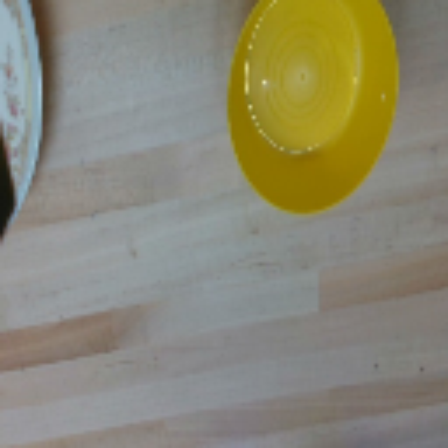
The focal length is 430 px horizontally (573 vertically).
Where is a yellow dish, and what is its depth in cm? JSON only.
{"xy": [313, 89], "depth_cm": 34.5}
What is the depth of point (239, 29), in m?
0.329
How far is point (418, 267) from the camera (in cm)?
38.6
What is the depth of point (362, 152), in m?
0.333
